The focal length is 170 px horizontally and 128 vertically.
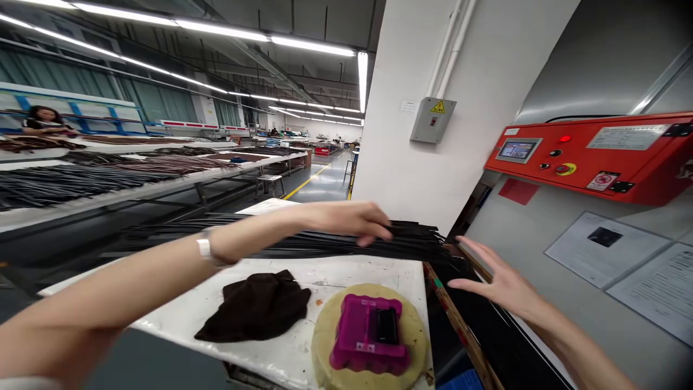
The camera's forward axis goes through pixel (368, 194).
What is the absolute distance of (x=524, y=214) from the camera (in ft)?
3.335

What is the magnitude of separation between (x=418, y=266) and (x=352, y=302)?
287 mm

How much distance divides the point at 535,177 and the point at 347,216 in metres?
0.997

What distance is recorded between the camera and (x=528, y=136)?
82.7cm

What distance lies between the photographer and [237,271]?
17.32 inches

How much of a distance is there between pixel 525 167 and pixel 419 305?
0.912m

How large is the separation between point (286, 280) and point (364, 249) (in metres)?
0.233

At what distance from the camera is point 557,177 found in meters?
0.711

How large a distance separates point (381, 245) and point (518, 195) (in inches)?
49.39

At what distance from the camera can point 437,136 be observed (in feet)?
3.010

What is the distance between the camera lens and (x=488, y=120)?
2.928ft

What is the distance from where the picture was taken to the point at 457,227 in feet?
6.542

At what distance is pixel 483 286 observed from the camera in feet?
0.829

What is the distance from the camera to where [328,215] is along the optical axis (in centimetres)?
18.2

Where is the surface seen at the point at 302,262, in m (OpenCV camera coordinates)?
(-0.185, 0.252, 0.486)

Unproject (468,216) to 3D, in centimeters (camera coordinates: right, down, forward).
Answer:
(128.1, 37.3, 224.4)

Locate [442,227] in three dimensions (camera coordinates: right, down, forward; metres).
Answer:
(0.554, 0.331, 1.313)
